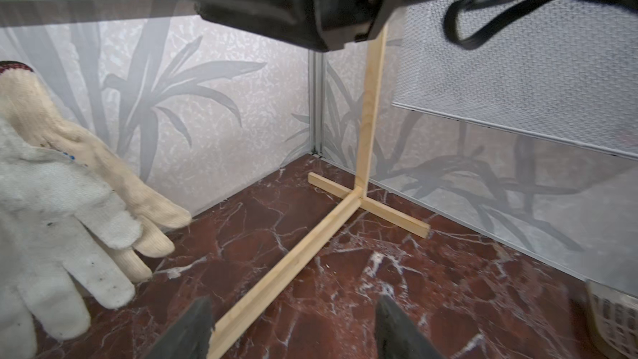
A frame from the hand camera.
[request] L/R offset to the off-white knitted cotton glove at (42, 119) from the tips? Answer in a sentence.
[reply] Compared with the fingertips, the off-white knitted cotton glove at (42, 119) sits off to the side by 20.3 centimeters left.
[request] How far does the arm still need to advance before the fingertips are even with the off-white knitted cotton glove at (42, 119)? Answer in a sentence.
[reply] The axial distance from the jaws to the off-white knitted cotton glove at (42, 119) is 13.1 centimeters.
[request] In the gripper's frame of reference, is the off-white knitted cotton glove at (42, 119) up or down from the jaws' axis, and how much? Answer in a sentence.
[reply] In the tool frame, the off-white knitted cotton glove at (42, 119)'s up/down displacement from the approach line is 3.5 centimeters up.
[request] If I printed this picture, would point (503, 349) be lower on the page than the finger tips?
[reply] Yes.
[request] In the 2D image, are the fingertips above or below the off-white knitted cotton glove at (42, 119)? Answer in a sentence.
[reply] The fingertips appear below the off-white knitted cotton glove at (42, 119) in the 2D image.
